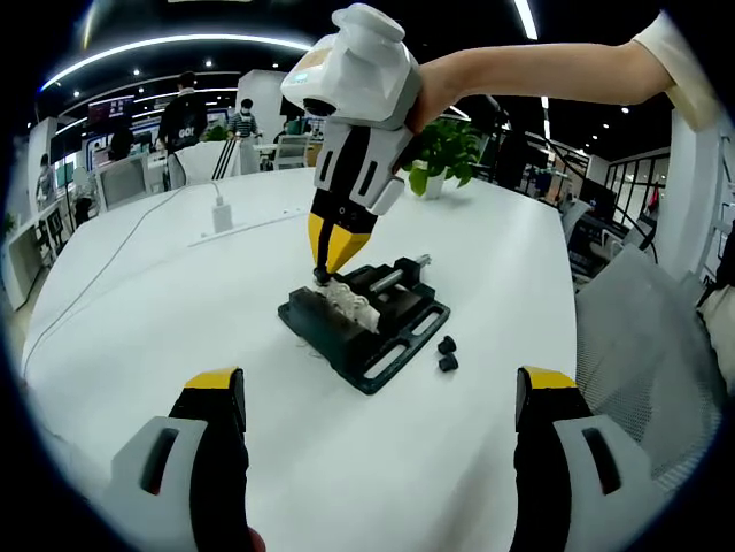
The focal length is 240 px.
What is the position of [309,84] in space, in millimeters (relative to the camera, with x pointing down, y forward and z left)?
(-99, 101, 36)

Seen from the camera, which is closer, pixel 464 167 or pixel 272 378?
pixel 272 378

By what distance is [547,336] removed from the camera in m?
0.255

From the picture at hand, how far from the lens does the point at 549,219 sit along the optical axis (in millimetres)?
985

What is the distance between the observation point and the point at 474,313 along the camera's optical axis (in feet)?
0.941

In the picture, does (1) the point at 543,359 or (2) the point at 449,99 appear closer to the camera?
(2) the point at 449,99

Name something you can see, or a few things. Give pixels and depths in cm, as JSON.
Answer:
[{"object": "white adapter", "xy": [223, 213], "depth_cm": 38.0}, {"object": "dark vise", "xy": [391, 338], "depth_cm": 22.6}]

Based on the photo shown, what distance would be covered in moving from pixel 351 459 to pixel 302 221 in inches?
17.52

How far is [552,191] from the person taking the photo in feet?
14.079

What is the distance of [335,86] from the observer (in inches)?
3.91

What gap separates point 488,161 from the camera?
6.067 feet

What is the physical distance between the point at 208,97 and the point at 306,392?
6.783m

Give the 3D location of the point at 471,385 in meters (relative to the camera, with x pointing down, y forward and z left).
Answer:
(0.107, 0.192, -0.087)

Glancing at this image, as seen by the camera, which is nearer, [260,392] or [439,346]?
[260,392]

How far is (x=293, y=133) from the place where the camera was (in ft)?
11.766

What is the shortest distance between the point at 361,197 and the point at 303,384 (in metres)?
0.154

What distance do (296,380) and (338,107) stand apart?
20.2cm

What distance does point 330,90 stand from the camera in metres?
0.100
